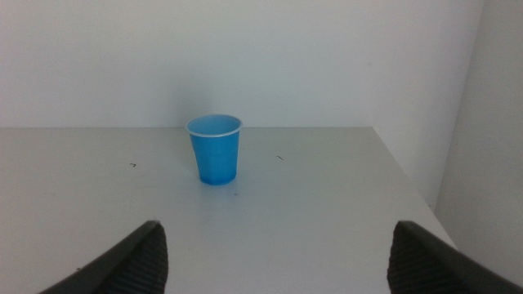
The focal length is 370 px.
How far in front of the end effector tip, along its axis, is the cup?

326 mm.

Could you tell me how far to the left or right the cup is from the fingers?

Left: 64 mm.

